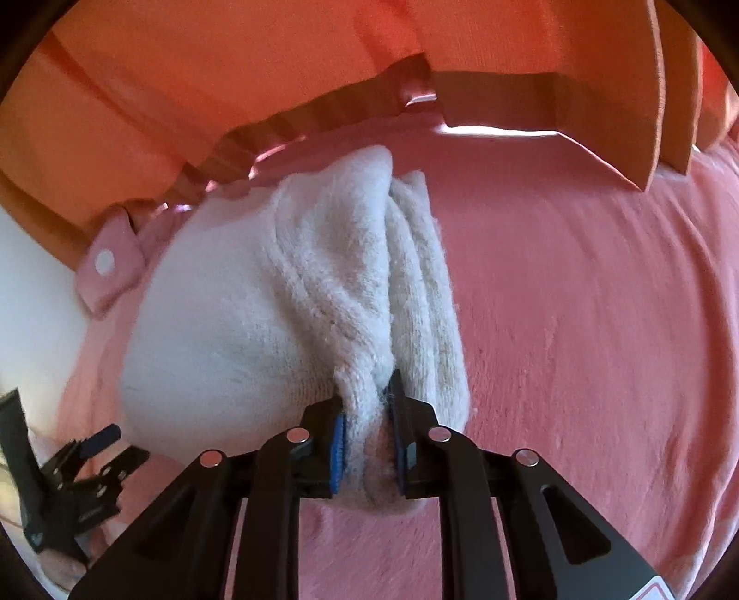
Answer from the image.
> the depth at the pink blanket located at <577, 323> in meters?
0.143 metres
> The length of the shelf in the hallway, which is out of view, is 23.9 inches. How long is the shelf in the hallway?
The shelf in the hallway is 23.9 inches long.
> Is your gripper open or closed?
It is partly closed, with the jaws pinching some fabric.
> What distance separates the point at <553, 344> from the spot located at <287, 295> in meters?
0.155 metres
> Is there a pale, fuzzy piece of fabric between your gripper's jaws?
Yes, there is.
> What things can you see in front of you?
A folded whitish fuzzy cloth, pink fabric, orange fabric, a pink tab with a white button, and black gripper parts.
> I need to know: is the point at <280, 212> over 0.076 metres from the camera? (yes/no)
yes
